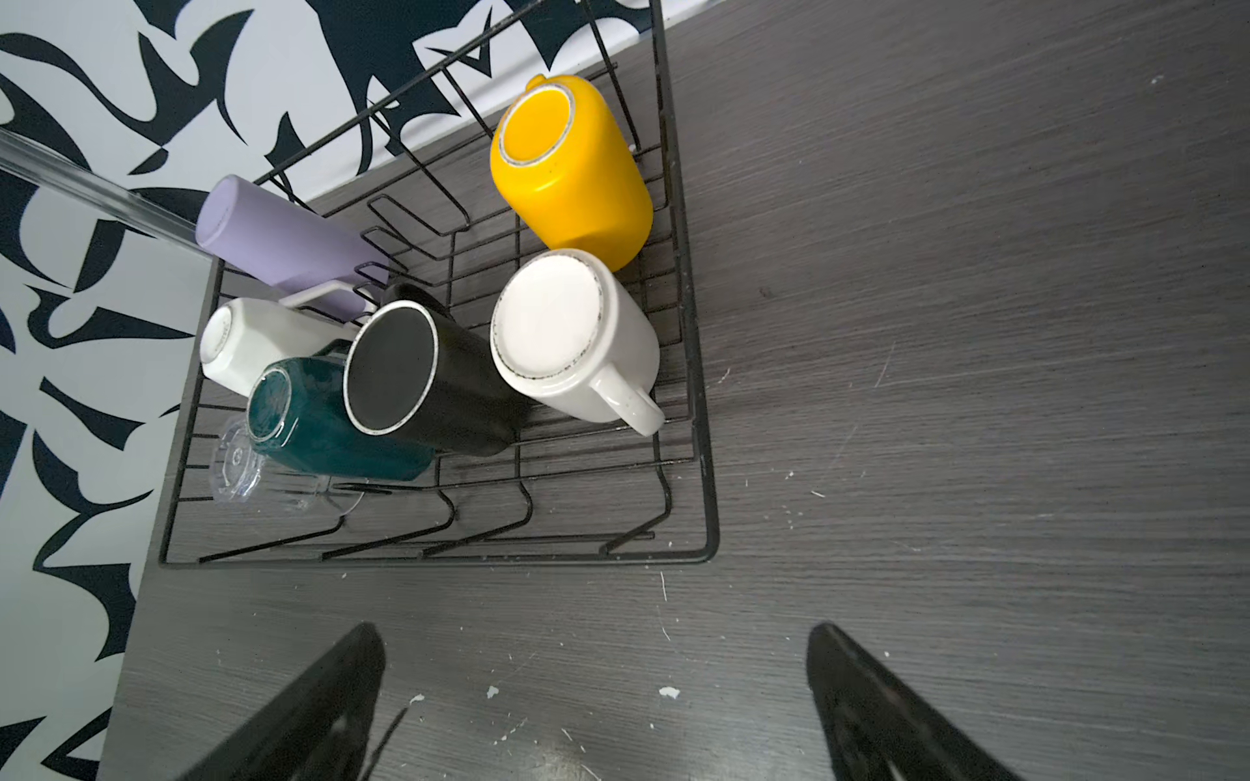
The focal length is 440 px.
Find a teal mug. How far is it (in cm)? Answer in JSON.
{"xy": [301, 429], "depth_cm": 27.3}
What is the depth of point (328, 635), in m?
0.403
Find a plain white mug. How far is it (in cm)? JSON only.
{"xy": [575, 345], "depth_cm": 22.8}
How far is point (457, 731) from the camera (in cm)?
32.8
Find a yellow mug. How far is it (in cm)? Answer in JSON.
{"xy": [566, 174], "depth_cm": 24.8}
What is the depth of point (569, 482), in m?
0.332
